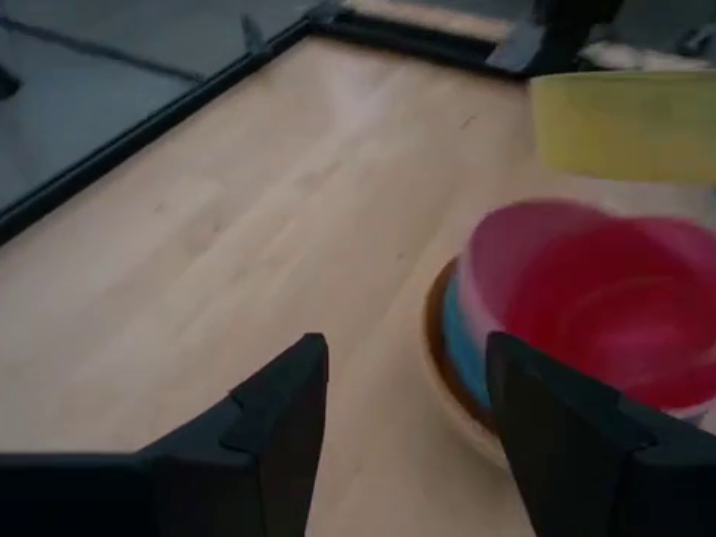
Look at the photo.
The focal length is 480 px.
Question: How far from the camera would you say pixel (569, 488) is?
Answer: 2.8 inches

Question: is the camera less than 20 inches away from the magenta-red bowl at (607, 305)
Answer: Yes

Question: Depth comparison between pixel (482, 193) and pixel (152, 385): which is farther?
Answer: Pixel (482, 193)

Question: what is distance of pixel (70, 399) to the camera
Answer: 13.6 inches

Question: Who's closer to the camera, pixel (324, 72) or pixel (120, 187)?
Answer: Pixel (120, 187)

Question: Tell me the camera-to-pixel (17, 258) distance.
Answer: 17.3 inches

